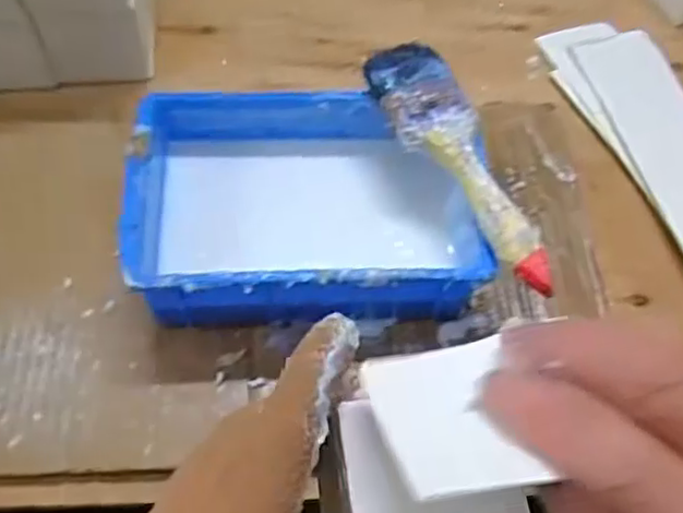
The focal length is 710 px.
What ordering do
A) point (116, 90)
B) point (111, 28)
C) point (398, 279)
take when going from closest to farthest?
point (398, 279) < point (111, 28) < point (116, 90)

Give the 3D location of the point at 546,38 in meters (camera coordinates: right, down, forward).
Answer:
(0.162, -0.172, 0.565)

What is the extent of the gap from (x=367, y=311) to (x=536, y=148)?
0.185 meters

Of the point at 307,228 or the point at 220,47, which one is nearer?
the point at 307,228

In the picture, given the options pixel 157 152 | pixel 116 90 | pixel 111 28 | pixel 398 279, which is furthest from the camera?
pixel 116 90

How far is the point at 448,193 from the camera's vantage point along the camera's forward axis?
1.420 ft

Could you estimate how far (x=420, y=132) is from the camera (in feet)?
1.342

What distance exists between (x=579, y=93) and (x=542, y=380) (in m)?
0.356

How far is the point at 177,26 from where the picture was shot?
563 millimetres

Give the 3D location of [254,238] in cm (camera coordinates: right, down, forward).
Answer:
(-5.2, -1.1, 43.0)

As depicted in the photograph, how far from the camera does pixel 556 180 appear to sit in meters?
0.491

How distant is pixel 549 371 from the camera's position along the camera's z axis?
0.238m

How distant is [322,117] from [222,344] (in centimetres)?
15.1

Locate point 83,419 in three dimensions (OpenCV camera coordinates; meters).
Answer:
(-0.142, 0.090, 0.392)

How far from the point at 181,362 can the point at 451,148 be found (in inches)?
7.75

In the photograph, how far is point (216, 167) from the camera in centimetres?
42.9

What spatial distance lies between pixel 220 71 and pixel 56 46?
0.378ft

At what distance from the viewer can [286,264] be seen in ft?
1.413

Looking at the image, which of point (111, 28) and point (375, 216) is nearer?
point (375, 216)

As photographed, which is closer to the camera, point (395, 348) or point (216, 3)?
point (395, 348)

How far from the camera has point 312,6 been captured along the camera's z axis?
0.587 meters

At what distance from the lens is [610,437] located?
0.217 metres

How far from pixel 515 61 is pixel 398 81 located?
17.7 cm
